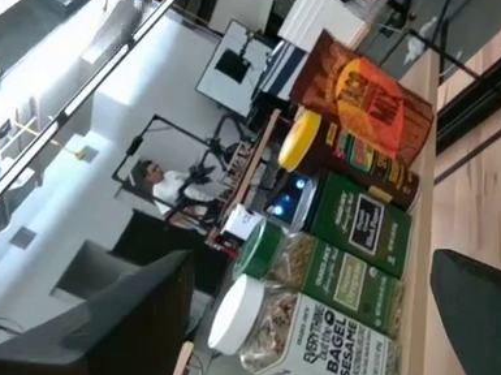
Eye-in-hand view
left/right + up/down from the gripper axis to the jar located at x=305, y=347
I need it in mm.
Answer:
Move 3 millimeters to the right and 97 millimeters down.
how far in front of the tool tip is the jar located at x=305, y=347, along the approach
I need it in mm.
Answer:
89 millimeters more.
